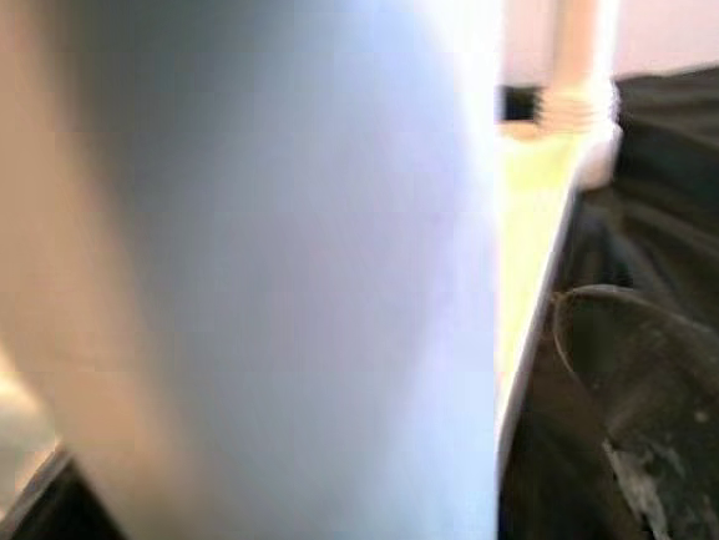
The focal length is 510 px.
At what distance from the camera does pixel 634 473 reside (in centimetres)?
6.7

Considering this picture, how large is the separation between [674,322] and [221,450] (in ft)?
0.222

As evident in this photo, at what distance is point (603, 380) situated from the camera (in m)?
0.078

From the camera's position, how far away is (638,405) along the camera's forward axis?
70mm

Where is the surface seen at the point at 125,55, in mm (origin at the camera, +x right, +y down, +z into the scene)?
(-30, -27, 64)

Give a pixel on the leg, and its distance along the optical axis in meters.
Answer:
(287, 284), 0.047 meters

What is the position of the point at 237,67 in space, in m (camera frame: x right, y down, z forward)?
(-0.011, -0.018, 0.044)

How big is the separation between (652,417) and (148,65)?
0.075 m

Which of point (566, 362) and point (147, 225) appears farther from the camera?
point (566, 362)

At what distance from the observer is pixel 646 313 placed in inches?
3.10

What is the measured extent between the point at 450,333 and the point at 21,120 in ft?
0.206

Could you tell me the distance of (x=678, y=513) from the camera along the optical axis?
61 mm

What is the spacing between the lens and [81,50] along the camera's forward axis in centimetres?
6.4

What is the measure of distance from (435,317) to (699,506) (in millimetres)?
41

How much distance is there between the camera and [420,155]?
5.9 centimetres

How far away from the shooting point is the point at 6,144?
0.066 metres

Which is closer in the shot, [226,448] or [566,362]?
[226,448]
